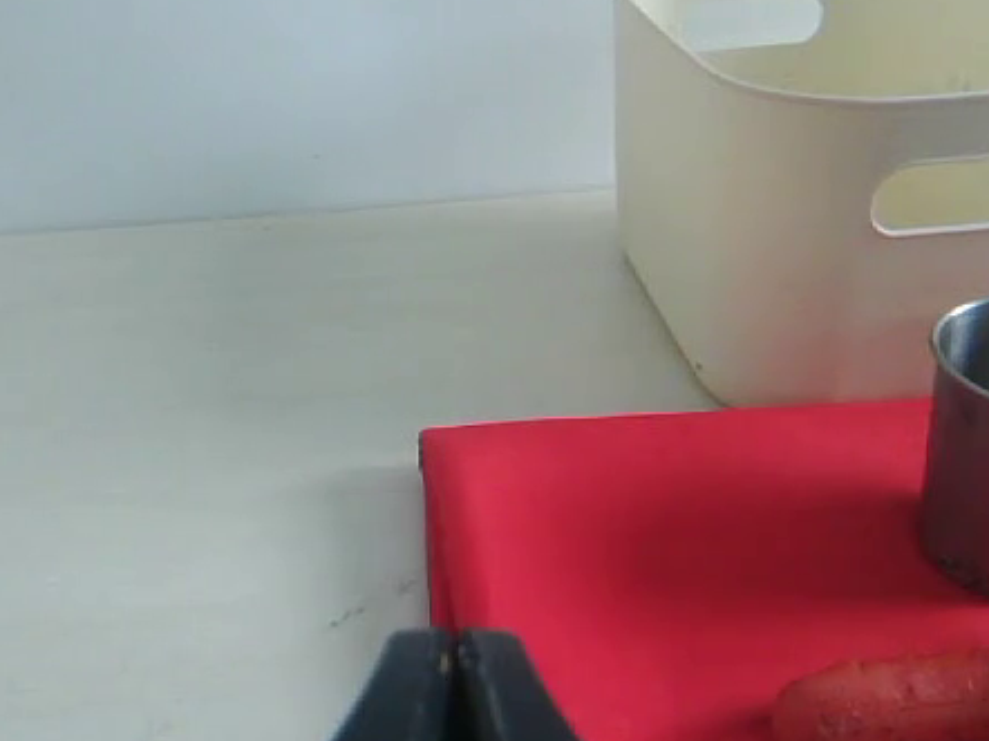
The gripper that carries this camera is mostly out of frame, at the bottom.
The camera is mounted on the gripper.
In the gripper's forward direction, the gap from the tips to the white basket at <799, 263> measures 34 cm.
Seen from the wrist camera, the white basket at <799, 263> is offset from the fingertips by 14 cm to the right.
